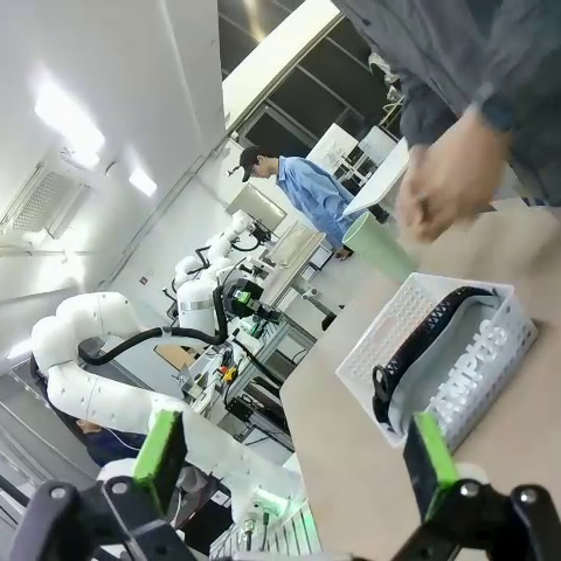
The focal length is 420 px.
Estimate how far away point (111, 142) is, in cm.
305.7
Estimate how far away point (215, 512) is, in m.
2.059
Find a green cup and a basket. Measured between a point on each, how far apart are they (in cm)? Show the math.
Green cup: at (368, 239), depth ≈ 85.0 cm
Basket: at (470, 376), depth ≈ 40.9 cm
Gap across the image ≈ 19.6 cm
Depth gap = 85.0 - 40.9 = 44.1 cm
Total distance = √(gap across the image² + depth gap²) = √(19.6² + 44.1²) = 48.3 cm
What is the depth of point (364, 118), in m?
5.247
